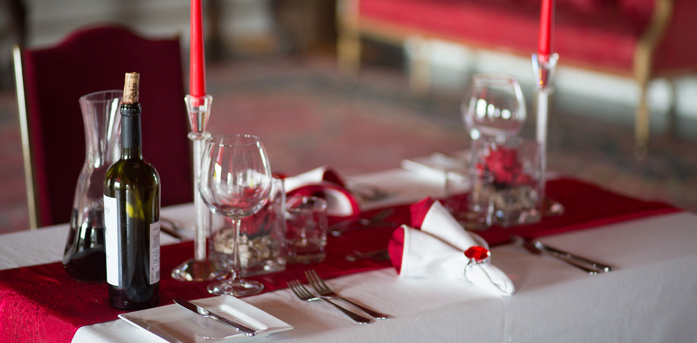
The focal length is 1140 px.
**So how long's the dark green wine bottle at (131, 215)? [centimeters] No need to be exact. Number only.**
33

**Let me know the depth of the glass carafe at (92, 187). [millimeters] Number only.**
1765

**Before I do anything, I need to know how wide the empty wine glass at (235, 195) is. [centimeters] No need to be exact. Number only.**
10

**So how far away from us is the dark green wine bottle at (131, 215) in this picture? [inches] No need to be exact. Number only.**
62

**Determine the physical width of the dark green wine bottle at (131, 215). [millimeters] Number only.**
76

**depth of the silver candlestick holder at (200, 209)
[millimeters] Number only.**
1803

